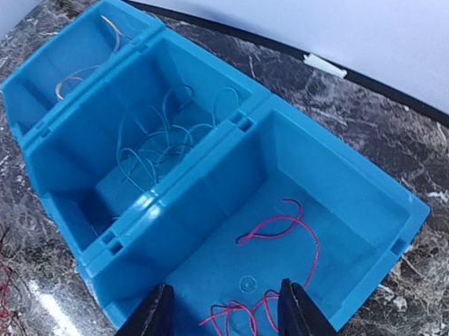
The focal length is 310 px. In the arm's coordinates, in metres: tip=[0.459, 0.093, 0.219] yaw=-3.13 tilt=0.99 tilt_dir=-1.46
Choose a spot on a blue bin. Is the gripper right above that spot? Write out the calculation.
Blue bin: at (83, 48)
Where the gripper would land: (260, 304)
Gap right in the image ~ -0.230 m
Gap up in the image ~ 0.321 m
Image right, in the arm's axes = (cos(yaw), sin(yaw)) = (cos(-3.13), sin(-3.13)) = (-1.000, -0.012)
Image up, in the arm's axes = (-sin(yaw), cos(yaw)) = (0.012, -1.000)
Move = gap right * image right + gap up * image up = -0.230 * (-1.000, -0.012) + 0.321 * (0.012, -1.000) = (0.234, -0.318) m
Target = tip + move = (0.459, 0.093) + (0.234, -0.318) = (0.693, -0.225) m
Length of the move = sqrt(0.234**2 + (-0.318)**2) = 0.395 m
Lined up (within 0.02 m)? 0.395 >= 0.02, so no
